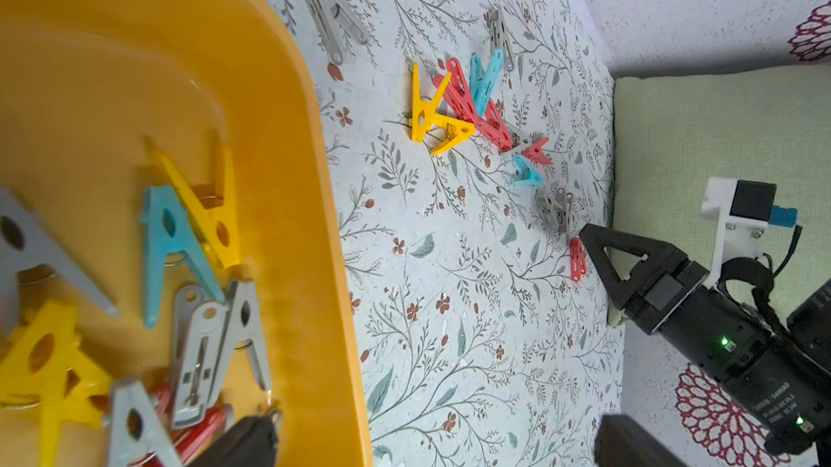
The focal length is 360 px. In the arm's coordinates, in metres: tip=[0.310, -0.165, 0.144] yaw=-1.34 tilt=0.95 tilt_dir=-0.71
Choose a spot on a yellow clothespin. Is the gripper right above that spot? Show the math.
Yellow clothespin: pixel (44, 353)
Spot straight below the gripper: (251, 346)
Offset right in the picture: about -0.070 m
Offset up in the picture: about 0.013 m
Picture right, in the arm's axes = (cos(yaw), sin(yaw)) = (cos(-1.34), sin(-1.34)) = (0.229, -0.973)
Picture up, in the arm's axes = (-sin(yaw), cos(yaw)) = (0.973, 0.229)
Move = offset right * picture right + offset up * picture up = -0.070 * (0.229, -0.973) + 0.013 * (0.973, 0.229) = (-0.003, 0.071) m
Target = tip + move = (0.310, -0.165) + (-0.003, 0.071) = (0.307, -0.094) m
Length of the move = sqrt((-0.003)^2 + 0.071^2) = 0.071 m
Lined up (within 0.02 m)? 0.071 >= 0.02, so no
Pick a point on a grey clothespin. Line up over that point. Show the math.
Grey clothespin: pixel (335, 16)
Spot straight below the gripper: (251, 346)
Offset right in the picture: about 0.051 m
Offset up in the picture: about 0.184 m
Picture right, in the arm's axes = (cos(yaw), sin(yaw)) = (cos(-1.34), sin(-1.34)) = (0.229, -0.973)
Picture up, in the arm's axes = (-sin(yaw), cos(yaw)) = (0.973, 0.229)
Move = offset right * picture right + offset up * picture up = 0.051 * (0.229, -0.973) + 0.184 * (0.973, 0.229) = (0.191, -0.007) m
Target = tip + move = (0.310, -0.165) + (0.191, -0.007) = (0.501, -0.172) m
Length of the move = sqrt(0.191^2 + (-0.007)^2) = 0.191 m
Lined up before moving (within 0.02 m)? 0.191 >= 0.02, so no
